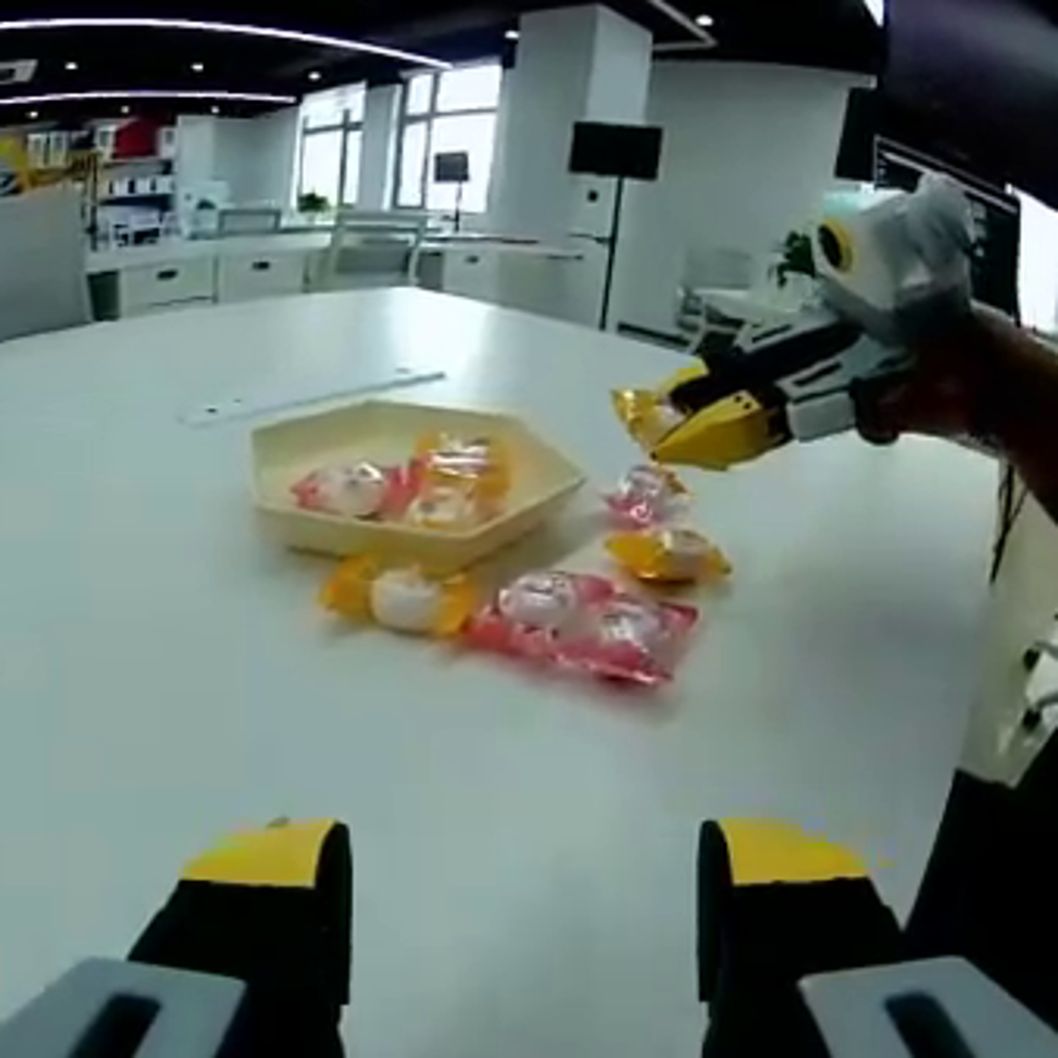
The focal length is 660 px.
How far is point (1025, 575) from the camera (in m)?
2.168
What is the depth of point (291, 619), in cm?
29.0
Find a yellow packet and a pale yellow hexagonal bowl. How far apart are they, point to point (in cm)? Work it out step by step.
Yellow packet: pixel (388, 594), depth ≈ 28.9 cm
Pale yellow hexagonal bowl: pixel (382, 429), depth ≈ 48.5 cm
Difference across the image ≈ 10.7 cm
Depth difference = 48.5 - 28.9 = 19.6 cm
Total distance = sqrt(difference across the image^2 + depth difference^2) = sqrt(10.7^2 + 19.6^2) = 22.3 cm
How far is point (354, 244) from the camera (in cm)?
265.1
